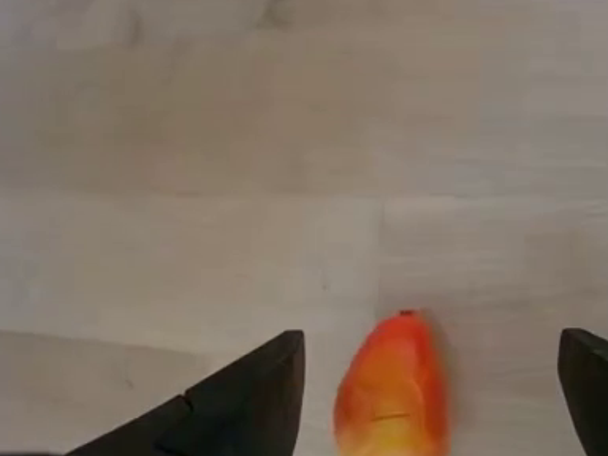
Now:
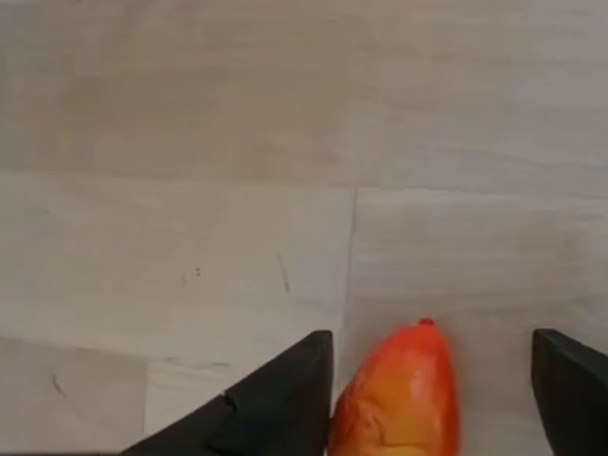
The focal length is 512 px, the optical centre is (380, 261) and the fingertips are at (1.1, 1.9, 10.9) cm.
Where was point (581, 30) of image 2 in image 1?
[579, 47]
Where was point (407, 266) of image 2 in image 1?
[429, 266]
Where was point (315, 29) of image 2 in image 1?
[340, 57]
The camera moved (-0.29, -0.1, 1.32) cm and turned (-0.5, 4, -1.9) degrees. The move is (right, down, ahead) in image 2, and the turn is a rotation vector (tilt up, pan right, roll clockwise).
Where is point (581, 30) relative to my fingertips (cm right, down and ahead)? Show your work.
Same point in image 1: (579, 47)
Lens distortion: small
Corrected for the turn = (579, 47) rotated by (0.5, -4, 1.9) degrees = (546, 53)
Parallax in x = 546 − 581 = -35 px
Pixels from centre = 546 − 380 = 166 px
Depth = (focal length × move right − pixels from centre × move ahead) / parallax = (512 × (-0.29) − 166 × 1.32) / (-35) = (-148.48 − 219.12) / (-35) = -367.6 / (-35) = 10.5 cm
Right of the camera = (x − centre x) × depth / focal length = (581 − 380) × 10.5 / 512 = 4.1 cm
Down from the camera = (y − centre y) × depth / focal length = (30 − 261) × 10.5 / 512 = -4.7 cm
Offset = (right, down, depth) − fingertips = (4.1, -4.7, 10.5) − (1.1, 1.9, 10.9) = (3.0, -6.6, -0.4) cm
If I closed now, would that point be between the fingertips? no
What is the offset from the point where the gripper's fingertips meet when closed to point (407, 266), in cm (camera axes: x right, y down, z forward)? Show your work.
Same point in image 1: (429, 266)
Lens distortion: small
Corrected for the turn = (429, 266) rotated by (0.5, -4, 1.9) degrees = (393, 263)
Parallax in x = 393 − 407 = -14 px
Pixels from centre = 393 − 380 = 13 px
Depth = (focal length × move right − pixels from centre × move ahead) / parallax = (512 × (-0.29) − 13 × 1.32) / (-14) = (-148.48 − 17.16) / (-14) = -165.64 / (-14) = 11.8 cm
Right of the camera = (x − centre x) × depth / focal length = (407 − 380) × 11.8 / 512 = 0.6 cm
Down from the camera = (y − centre y) × depth / focal length = (266 − 261) × 11.8 / 512 = 0.1 cm
Offset = (right, down, depth) − fingertips = (0.6, 0.1, 11.8) − (1.1, 1.9, 10.9) = (-0.5, -1.8, 0.9) cm
If I closed now, would that point be between the fingertips? maybe
